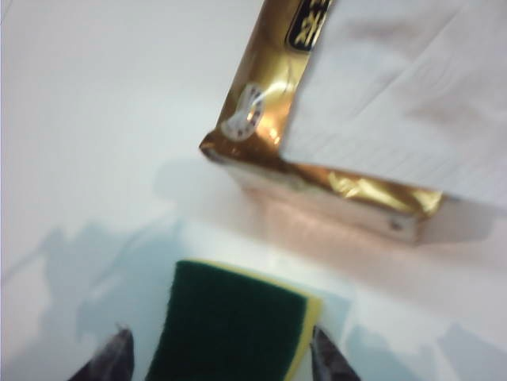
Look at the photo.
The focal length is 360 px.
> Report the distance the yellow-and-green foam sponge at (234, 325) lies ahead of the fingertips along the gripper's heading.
About 0.042 m, forward only.
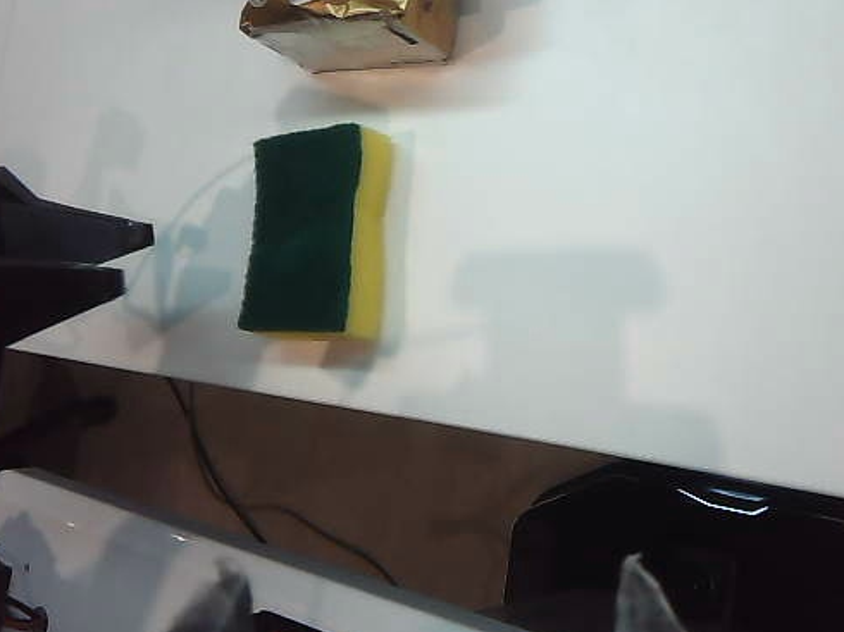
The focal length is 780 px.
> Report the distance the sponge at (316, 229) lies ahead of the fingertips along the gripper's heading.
About 0.272 m, forward only.
